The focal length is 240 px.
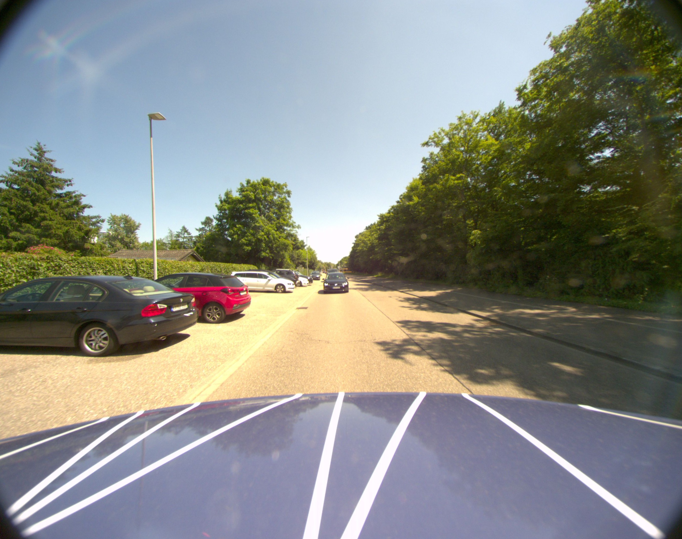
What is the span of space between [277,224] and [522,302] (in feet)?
98.1

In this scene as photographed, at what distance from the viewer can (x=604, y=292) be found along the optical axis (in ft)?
29.6

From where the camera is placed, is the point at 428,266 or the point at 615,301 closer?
the point at 615,301

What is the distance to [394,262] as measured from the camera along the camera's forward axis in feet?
155

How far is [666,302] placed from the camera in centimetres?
762

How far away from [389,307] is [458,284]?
35.2 feet

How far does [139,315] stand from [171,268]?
10.6 metres

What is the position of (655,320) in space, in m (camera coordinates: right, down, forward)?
(8.04, 1.30, 6.09)

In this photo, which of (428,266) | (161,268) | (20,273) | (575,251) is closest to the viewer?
(20,273)

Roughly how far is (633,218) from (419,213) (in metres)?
16.4

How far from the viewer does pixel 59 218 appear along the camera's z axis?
20208 millimetres

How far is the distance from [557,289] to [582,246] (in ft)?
6.37

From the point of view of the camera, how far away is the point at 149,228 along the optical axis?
10.4 metres

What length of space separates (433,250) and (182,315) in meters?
25.0

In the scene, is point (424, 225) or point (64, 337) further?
point (424, 225)

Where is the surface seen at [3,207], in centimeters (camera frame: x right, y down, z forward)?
(-2529, -465, 1821)

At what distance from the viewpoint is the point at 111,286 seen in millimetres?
4789

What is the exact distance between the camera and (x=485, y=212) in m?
19.7

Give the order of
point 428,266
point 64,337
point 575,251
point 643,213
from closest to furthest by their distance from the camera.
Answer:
point 64,337
point 643,213
point 575,251
point 428,266

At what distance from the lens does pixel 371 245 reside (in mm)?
55730

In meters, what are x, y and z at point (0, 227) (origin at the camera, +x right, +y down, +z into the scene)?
(-25.91, -3.20, 18.47)

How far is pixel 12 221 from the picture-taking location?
18236mm

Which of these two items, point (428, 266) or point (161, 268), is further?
point (428, 266)
